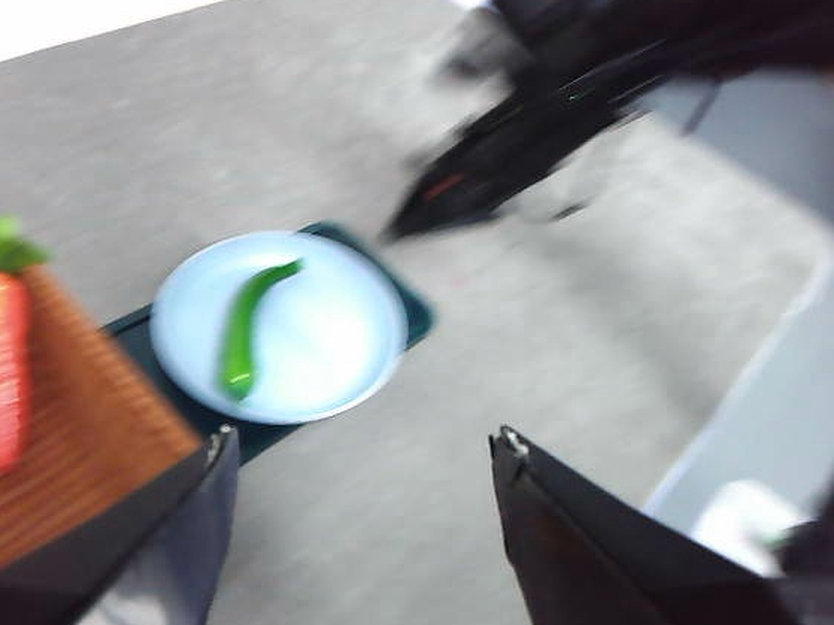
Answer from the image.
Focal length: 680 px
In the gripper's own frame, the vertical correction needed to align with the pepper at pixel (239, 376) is 15.5 cm down.
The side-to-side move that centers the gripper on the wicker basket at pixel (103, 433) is 18.5 cm to the left.
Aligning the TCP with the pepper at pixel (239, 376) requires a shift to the left.
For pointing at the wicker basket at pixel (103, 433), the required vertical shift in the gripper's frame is down.
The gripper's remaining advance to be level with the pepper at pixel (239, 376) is 35.5 cm.
